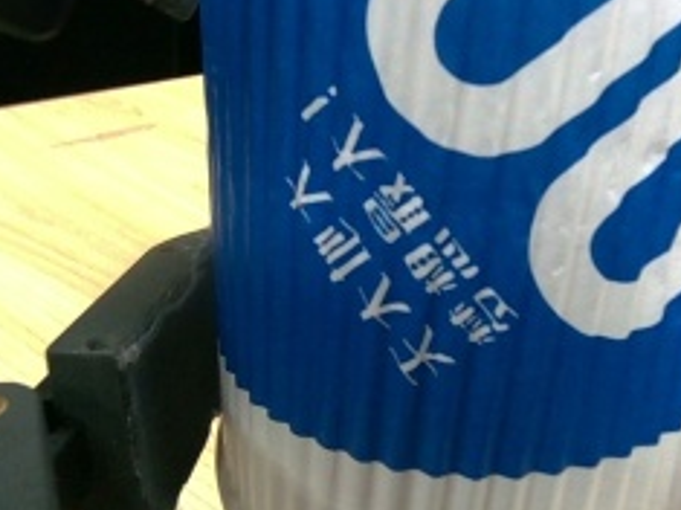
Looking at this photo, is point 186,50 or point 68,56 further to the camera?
point 186,50

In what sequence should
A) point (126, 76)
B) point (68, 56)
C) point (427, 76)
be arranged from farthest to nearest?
point (126, 76)
point (68, 56)
point (427, 76)

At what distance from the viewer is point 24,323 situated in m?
0.27

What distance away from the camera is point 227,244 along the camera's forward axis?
0.07 m

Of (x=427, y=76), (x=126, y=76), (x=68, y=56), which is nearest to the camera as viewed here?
(x=427, y=76)

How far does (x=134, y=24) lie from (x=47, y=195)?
1047 millimetres

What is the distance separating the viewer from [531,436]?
0.199ft

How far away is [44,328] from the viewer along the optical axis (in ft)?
0.89

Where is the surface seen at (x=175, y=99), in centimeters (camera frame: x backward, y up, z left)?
(-52.6, 12.7, 13.3)

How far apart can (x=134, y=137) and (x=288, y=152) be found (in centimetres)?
41.9

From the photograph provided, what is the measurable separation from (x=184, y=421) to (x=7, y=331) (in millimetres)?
219

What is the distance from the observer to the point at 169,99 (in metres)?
0.53

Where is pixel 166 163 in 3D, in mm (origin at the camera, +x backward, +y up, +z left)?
(-421, 60, 112)

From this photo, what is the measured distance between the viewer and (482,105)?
0.172 ft

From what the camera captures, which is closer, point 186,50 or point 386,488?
point 386,488

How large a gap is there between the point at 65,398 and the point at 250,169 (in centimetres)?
3.1

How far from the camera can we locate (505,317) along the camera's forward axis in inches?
2.24

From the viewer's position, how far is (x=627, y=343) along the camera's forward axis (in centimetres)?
5.9

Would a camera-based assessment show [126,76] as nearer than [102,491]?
No

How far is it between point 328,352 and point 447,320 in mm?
12

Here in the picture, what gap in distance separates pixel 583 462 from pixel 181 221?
0.32 m

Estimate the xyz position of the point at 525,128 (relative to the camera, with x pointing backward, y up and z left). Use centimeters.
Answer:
(-5.3, 1.1, -1.6)

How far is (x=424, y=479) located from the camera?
0.06 m
